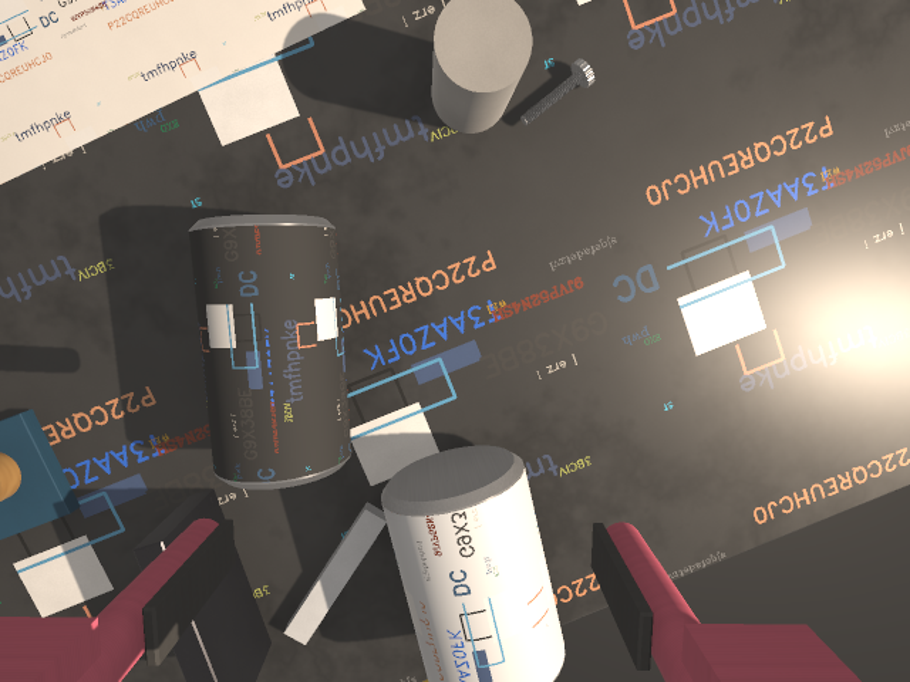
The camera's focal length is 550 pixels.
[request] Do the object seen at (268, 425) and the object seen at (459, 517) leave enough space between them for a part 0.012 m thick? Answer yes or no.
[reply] yes
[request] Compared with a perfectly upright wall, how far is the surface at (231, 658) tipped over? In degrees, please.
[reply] around 0°
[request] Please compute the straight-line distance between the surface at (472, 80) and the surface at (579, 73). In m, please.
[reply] around 0.086 m
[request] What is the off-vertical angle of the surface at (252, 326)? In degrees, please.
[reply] around 90°
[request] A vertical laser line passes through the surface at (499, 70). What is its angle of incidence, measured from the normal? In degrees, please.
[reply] around 0°
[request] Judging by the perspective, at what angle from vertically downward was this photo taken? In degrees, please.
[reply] around 8°
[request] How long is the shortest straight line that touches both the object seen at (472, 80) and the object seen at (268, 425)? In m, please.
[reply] around 0.079 m
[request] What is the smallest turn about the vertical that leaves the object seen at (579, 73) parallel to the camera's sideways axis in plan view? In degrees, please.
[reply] around 38°
